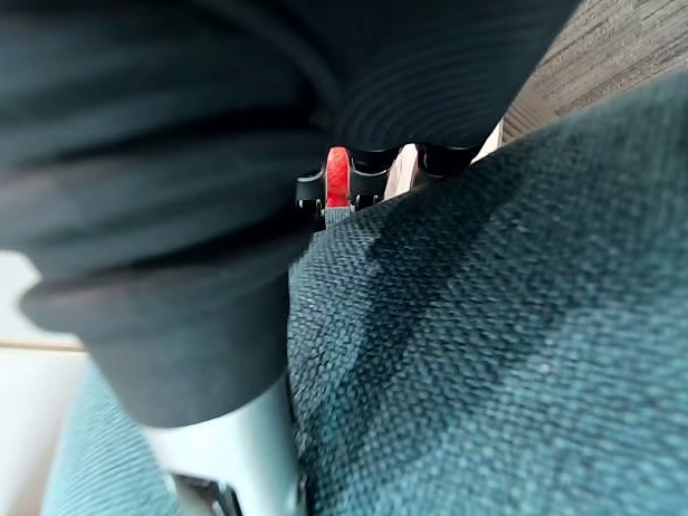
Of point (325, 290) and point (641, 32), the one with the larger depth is point (641, 32).
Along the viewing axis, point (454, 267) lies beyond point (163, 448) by 25 mm.
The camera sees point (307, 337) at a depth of 102 mm.
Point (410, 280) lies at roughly 94 mm from the camera.
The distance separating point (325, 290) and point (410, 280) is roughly 28 mm.
